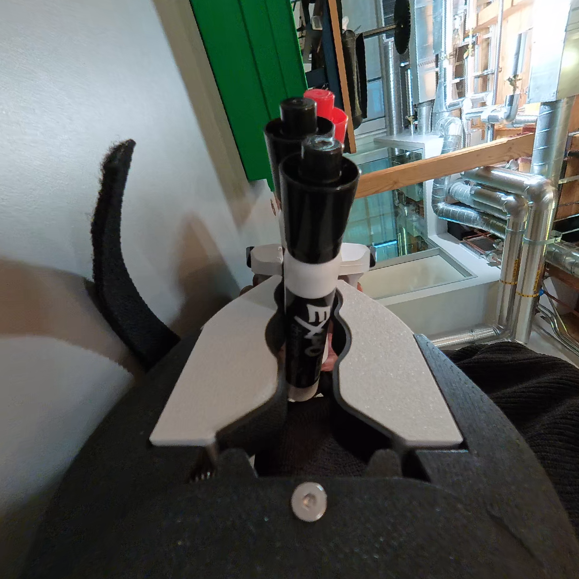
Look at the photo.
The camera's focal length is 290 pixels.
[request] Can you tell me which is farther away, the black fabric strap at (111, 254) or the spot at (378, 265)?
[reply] The spot at (378, 265) is the more distant one.
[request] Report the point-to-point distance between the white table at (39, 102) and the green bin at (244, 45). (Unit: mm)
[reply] Close to 316 mm.
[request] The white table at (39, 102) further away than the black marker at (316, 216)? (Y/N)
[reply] Y
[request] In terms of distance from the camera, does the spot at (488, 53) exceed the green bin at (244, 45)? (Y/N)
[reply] Y
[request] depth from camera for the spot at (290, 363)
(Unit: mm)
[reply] Estimated at 125 mm.
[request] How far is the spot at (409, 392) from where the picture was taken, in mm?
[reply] Roughly 71 mm.
